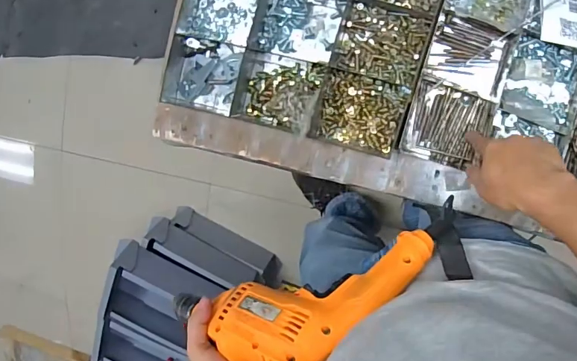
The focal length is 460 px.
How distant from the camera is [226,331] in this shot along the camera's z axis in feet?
1.438

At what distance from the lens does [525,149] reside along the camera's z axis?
424 millimetres

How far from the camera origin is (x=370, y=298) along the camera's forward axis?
0.410m

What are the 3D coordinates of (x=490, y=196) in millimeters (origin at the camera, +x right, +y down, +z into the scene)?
(200, 14, 428)

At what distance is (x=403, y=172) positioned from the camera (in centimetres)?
58.5

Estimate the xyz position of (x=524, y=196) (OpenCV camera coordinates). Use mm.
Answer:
(213, 11, 380)

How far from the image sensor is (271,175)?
1290mm

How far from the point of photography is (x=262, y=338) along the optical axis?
408 millimetres

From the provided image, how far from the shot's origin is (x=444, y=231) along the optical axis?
1.524ft

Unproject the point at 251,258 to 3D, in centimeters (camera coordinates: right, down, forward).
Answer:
(-10.7, 21.5, 129.5)

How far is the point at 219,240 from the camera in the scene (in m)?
1.298

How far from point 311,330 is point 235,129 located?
1.028 feet

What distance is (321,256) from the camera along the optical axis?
28.66 inches
